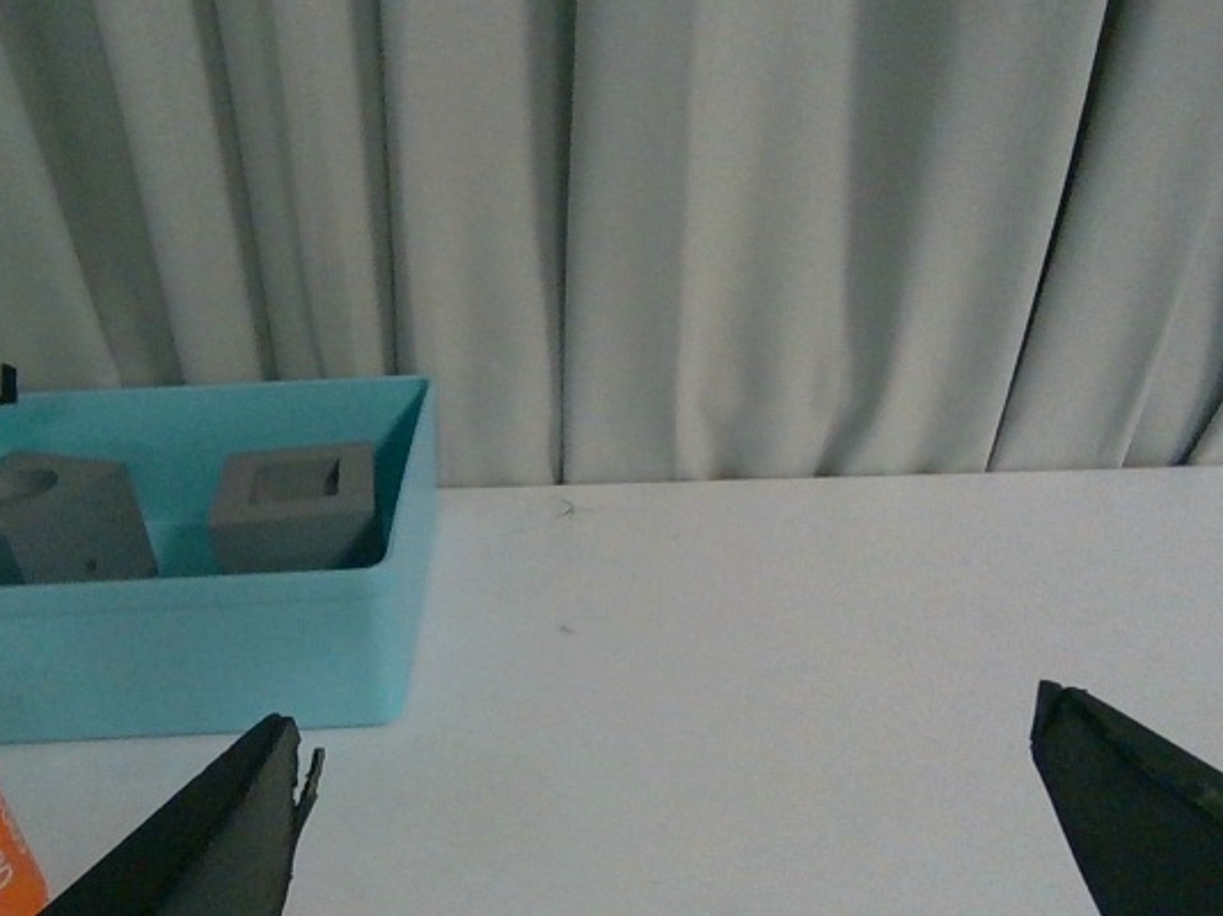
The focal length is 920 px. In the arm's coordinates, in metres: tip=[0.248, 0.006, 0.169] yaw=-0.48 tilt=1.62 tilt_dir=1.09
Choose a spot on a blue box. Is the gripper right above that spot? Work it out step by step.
Blue box: pixel (193, 649)
Where the gripper would land: below the image
Gap right in the image ≈ -0.188 m
Gap up in the image ≈ 0.275 m
Image right, in the arm's axes = (cos(yaw), sin(yaw)) = (cos(-0.48), sin(-0.48)) = (0.887, -0.462)
Image up, in the arm's axes = (-sin(yaw), cos(yaw)) = (0.462, 0.887)
Move = gap right · image right + gap up · image up = -0.188 · (0.887, -0.462) + 0.275 · (0.462, 0.887) = (-0.040, 0.331) m
New position = tip + move = (0.248, 0.006) + (-0.040, 0.331) = (0.208, 0.337) m
Length of the move = √((-0.040)² + 0.331²) = 0.333 m
Lined up (within 0.02 m)? 0.333 ≥ 0.02, so no
